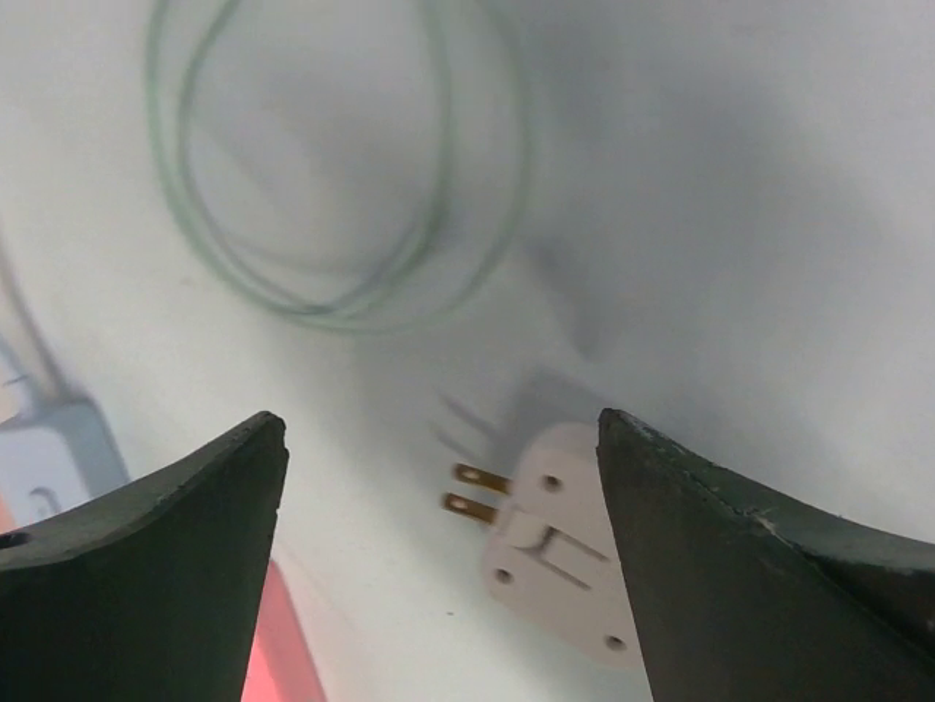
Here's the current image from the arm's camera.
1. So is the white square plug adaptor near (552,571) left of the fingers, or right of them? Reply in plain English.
Right.
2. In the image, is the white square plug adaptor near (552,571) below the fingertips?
Yes.
